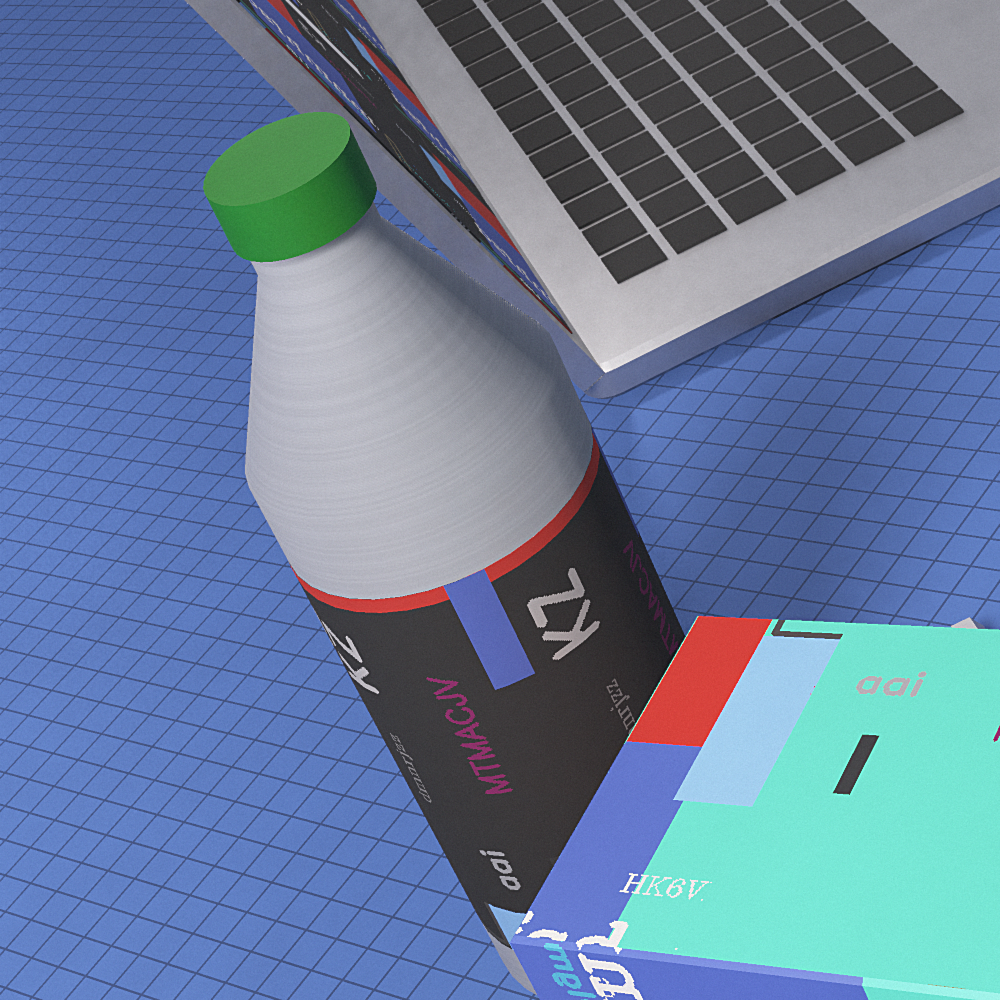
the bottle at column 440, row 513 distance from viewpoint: 56.5 centimeters
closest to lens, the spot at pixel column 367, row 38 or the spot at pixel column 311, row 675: the spot at pixel column 311, row 675
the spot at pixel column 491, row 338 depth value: 57.1 centimeters
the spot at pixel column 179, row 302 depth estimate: 96.3 centimeters
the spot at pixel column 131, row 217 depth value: 102.4 centimeters
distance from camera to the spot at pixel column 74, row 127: 109.9 centimeters
